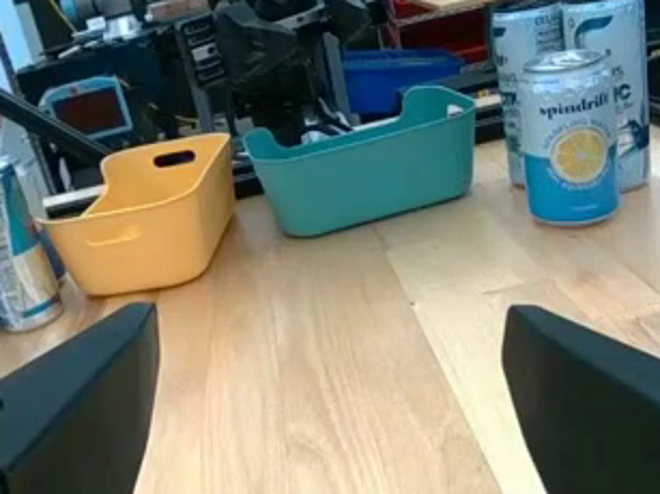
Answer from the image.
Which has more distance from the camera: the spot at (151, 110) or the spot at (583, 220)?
The spot at (151, 110).
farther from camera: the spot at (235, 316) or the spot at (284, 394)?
The spot at (235, 316).
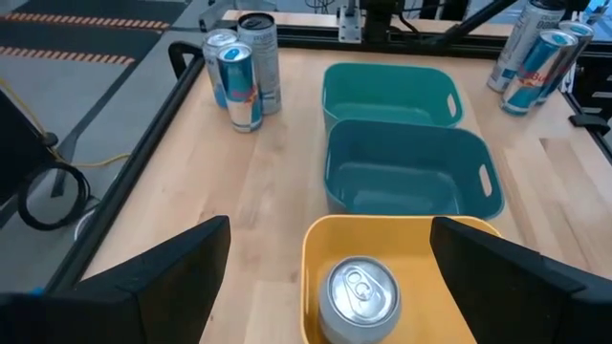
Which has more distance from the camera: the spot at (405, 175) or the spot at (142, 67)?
The spot at (142, 67).
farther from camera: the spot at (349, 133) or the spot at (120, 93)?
The spot at (120, 93).
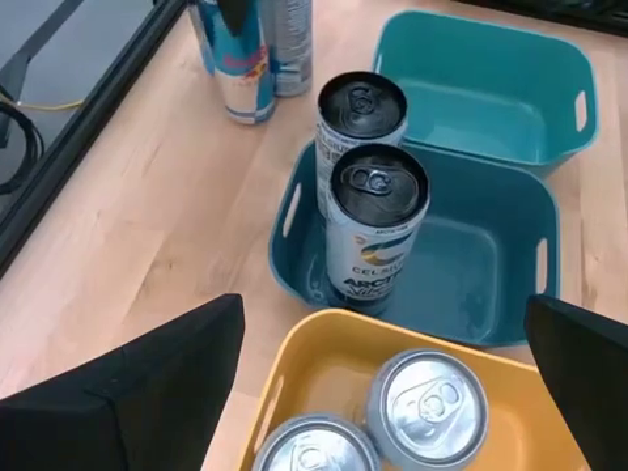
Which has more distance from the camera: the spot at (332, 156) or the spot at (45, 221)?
The spot at (45, 221).
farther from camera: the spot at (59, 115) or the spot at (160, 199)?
The spot at (59, 115).
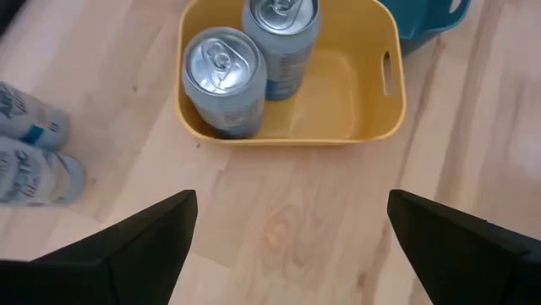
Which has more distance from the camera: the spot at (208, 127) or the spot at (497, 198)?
The spot at (497, 198).
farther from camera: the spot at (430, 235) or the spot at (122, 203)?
The spot at (122, 203).
